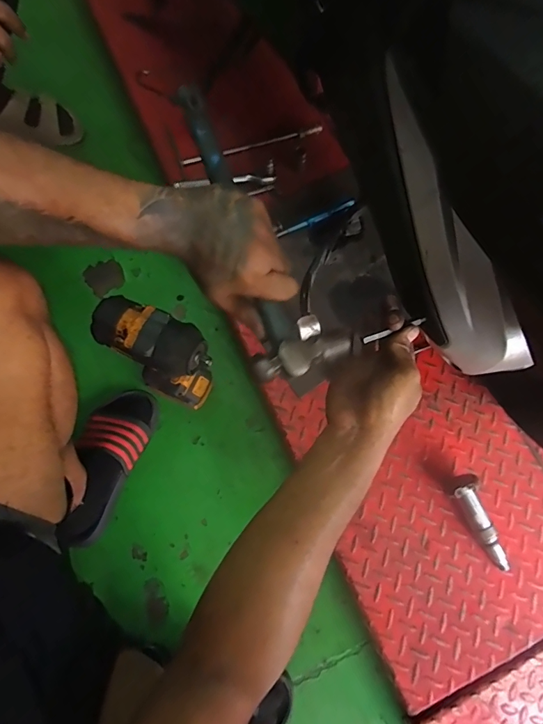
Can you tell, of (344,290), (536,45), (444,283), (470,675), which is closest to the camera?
(536,45)

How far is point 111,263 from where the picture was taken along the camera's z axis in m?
0.879

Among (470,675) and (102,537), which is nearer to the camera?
(470,675)

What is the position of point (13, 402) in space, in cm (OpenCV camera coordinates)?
(-25.7, 4.0, 40.4)

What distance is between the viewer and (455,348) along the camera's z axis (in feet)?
1.277

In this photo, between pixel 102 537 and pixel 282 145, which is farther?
pixel 282 145

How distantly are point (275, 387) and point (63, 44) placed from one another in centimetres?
135.7

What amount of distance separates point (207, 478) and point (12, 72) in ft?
4.568

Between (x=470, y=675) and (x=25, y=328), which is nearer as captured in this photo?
(x=25, y=328)

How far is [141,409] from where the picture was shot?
2.490 ft

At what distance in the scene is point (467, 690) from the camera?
1.753 ft

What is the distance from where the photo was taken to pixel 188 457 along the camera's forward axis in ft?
2.501

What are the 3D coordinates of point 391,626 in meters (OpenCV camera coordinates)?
(0.164, 0.363, 0.555)

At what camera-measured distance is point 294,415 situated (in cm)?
64.8

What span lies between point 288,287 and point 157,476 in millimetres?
528

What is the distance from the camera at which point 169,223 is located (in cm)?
34.7

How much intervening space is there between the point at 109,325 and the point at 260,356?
301mm

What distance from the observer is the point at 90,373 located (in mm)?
767

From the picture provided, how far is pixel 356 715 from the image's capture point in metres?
0.631

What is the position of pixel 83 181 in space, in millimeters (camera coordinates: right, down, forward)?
(-147, -142, 318)

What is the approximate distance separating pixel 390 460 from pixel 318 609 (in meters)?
0.297

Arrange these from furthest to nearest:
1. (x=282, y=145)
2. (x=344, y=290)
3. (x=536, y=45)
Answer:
(x=282, y=145) → (x=344, y=290) → (x=536, y=45)

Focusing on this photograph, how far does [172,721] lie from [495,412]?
59.4 centimetres
